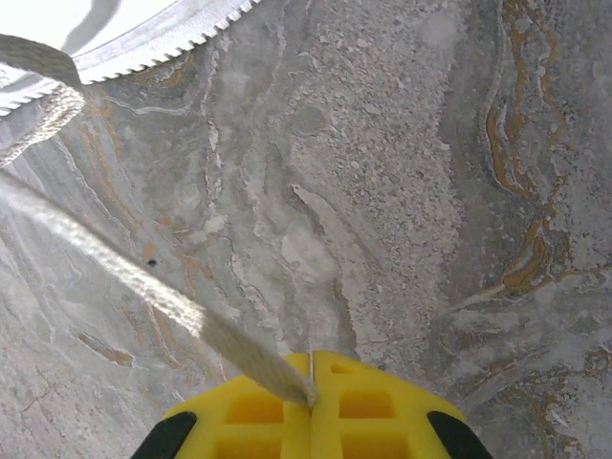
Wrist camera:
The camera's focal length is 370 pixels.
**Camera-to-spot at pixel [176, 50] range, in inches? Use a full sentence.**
The spot at pixel [176, 50] appears at a camera distance of 5.2 inches.

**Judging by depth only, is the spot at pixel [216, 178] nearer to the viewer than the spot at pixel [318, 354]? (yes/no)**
no

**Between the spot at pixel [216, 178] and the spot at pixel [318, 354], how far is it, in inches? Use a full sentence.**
distance from the spot at pixel [318, 354] to the spot at pixel [216, 178] is roughly 3.1 inches

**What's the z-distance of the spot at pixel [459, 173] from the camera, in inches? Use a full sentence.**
Seen from the camera, the spot at pixel [459, 173] lies at a depth of 5.4 inches.

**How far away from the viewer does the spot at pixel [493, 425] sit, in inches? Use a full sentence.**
The spot at pixel [493, 425] appears at a camera distance of 6.1 inches.

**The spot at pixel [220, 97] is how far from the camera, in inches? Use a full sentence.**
The distance from the camera to the spot at pixel [220, 97] is 5.3 inches.

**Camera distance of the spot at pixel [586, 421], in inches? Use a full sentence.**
The distance from the camera to the spot at pixel [586, 421] is 6.1 inches.

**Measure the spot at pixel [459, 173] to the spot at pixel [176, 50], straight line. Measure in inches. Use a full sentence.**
The distance of the spot at pixel [459, 173] from the spot at pixel [176, 50] is about 4.4 inches.

